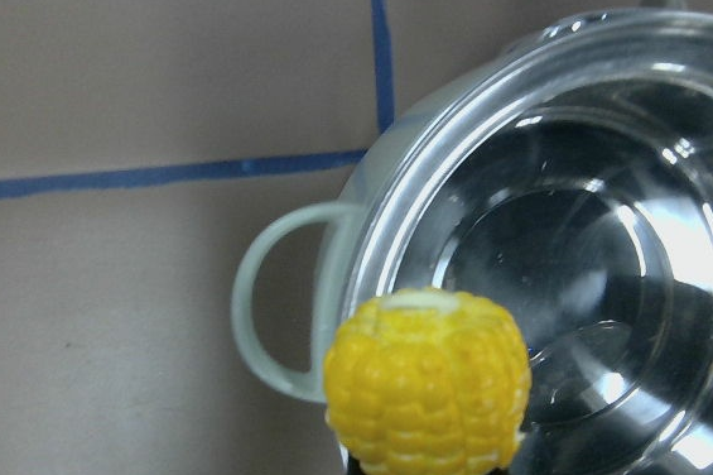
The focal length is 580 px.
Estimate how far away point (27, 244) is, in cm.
30.6
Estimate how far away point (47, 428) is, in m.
0.32
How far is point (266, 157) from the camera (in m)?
0.32
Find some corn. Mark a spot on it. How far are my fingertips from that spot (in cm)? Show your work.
Where the fingertips would meet: at (419, 459), depth ≈ 16.0 cm
Corn: at (428, 374), depth ≈ 12.2 cm
Ahead = object depth − fingertip depth = 12.2 − 16.0 = -3.8 cm
Right of the fingertips ≈ -0.1 cm
Down from the fingertips ≈ -3.2 cm
Distance = √(ahead² + right² + down²) = √((-3.8)² + (-0.1)² + (-3.2)²) = 5.0 cm
